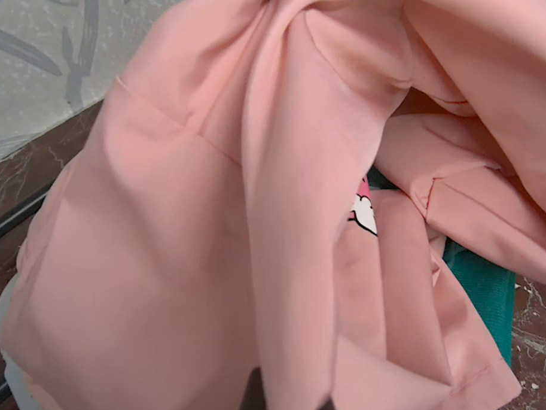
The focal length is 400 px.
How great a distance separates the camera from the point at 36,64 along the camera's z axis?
0.558m

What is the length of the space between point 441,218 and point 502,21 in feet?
0.325

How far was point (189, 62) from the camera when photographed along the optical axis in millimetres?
125

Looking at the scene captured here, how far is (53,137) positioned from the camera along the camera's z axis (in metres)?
0.568

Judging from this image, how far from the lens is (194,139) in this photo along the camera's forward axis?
0.429ft

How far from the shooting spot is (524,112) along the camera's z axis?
15.1 centimetres

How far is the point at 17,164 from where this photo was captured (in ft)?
1.798

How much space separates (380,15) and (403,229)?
0.101 metres

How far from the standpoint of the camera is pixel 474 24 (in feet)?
0.431

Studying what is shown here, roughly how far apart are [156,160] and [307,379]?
78mm

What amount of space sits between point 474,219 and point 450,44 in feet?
0.279

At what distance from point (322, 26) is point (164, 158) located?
0.223 feet

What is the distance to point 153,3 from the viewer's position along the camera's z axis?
0.617 m

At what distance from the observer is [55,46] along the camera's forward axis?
0.562m

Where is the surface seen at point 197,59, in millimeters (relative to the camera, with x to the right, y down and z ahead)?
(-24, -44, 126)

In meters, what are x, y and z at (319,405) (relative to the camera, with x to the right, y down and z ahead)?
(0.009, 0.036, 0.082)

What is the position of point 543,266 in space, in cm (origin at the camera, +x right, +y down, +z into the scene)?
(12.4, 2.6, 17.9)

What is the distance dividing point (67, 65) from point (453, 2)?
1.952 ft
